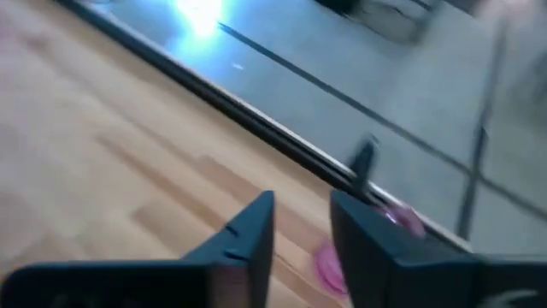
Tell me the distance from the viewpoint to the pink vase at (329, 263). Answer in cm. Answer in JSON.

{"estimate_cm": 30}

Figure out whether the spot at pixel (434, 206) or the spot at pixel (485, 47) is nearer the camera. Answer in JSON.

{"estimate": "spot at pixel (434, 206)"}

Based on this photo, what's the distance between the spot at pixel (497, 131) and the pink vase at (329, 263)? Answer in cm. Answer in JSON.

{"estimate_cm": 244}

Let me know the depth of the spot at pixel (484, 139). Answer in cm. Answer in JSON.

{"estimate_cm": 200}

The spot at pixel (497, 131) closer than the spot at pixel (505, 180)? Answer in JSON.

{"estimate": false}

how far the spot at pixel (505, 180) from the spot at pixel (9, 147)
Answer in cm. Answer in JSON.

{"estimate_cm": 231}

